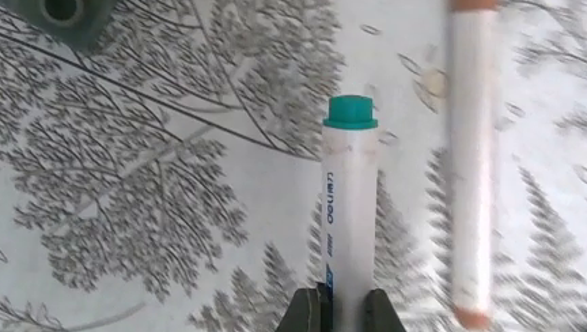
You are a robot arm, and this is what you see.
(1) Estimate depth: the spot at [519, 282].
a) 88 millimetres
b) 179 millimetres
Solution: b) 179 millimetres
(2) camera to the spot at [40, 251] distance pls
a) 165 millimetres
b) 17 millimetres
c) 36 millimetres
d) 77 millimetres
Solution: a) 165 millimetres
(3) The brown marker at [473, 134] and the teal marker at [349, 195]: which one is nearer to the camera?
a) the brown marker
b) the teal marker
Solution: b) the teal marker
